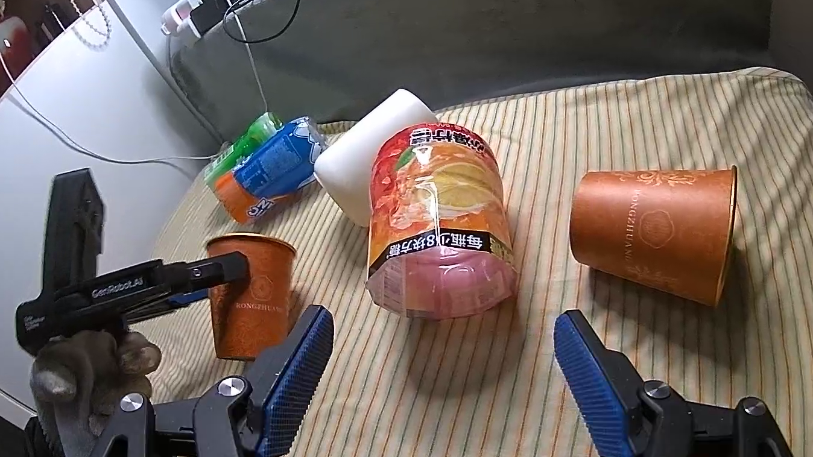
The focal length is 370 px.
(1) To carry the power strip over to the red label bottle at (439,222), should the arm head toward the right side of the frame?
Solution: yes
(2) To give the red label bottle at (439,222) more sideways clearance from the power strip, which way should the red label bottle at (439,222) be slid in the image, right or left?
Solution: right
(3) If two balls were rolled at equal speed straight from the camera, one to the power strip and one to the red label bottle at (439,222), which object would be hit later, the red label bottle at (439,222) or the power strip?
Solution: the power strip
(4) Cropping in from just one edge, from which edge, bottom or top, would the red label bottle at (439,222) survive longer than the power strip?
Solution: top
